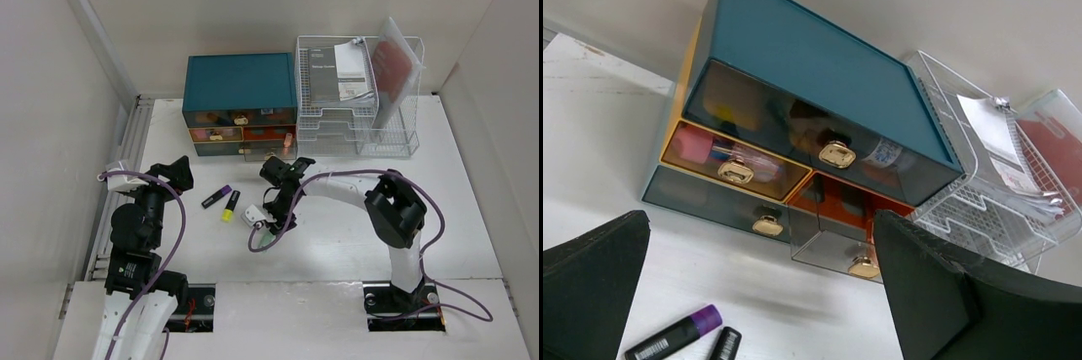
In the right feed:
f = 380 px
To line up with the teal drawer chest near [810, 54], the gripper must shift right.
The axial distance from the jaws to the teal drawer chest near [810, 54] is 31.2 cm.
